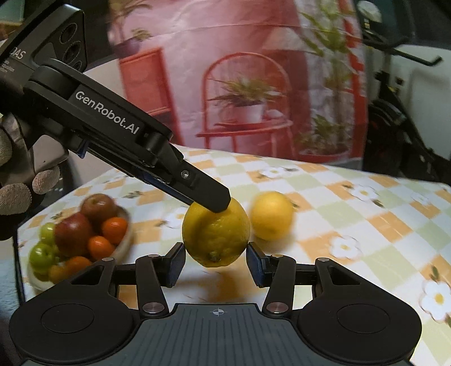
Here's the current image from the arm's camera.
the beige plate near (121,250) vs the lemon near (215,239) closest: The lemon.
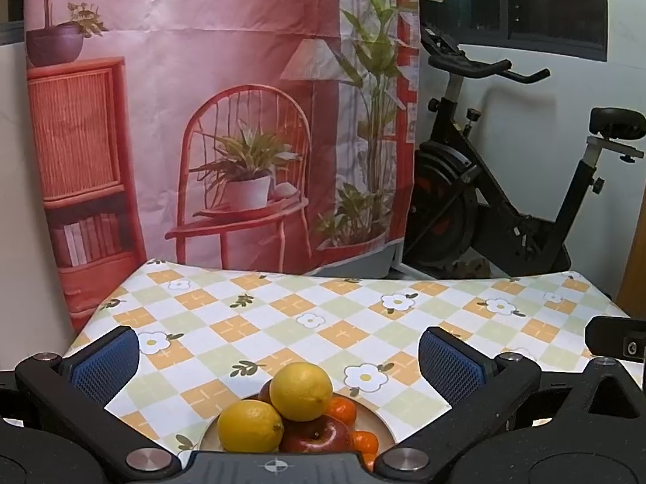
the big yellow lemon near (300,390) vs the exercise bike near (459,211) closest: The big yellow lemon.
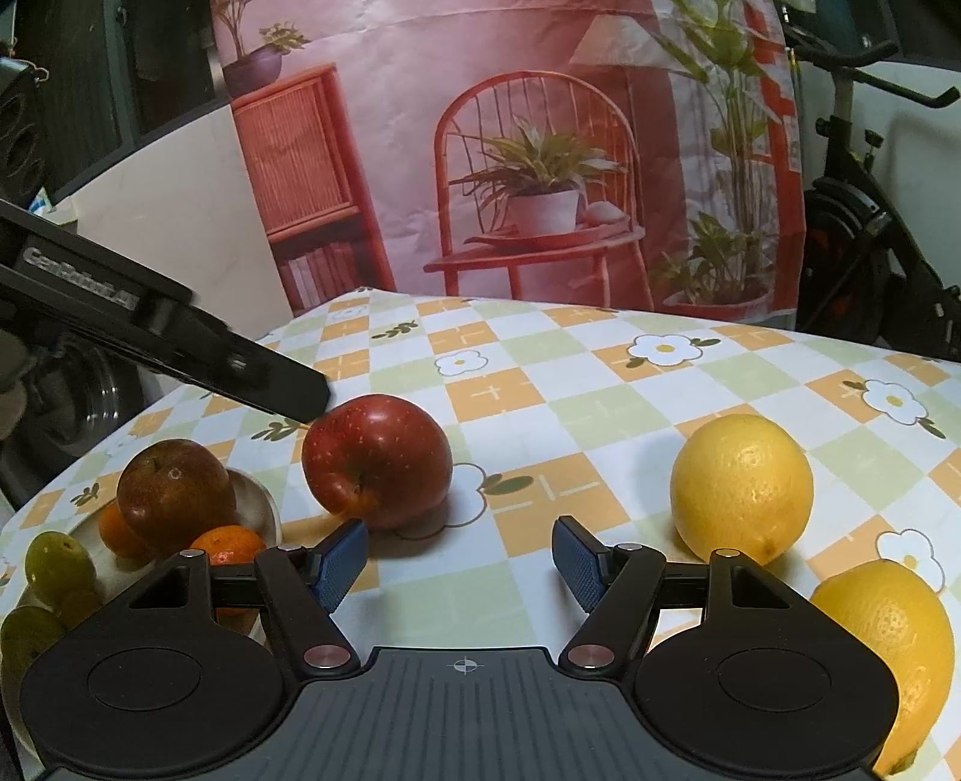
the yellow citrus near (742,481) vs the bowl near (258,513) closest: The yellow citrus.
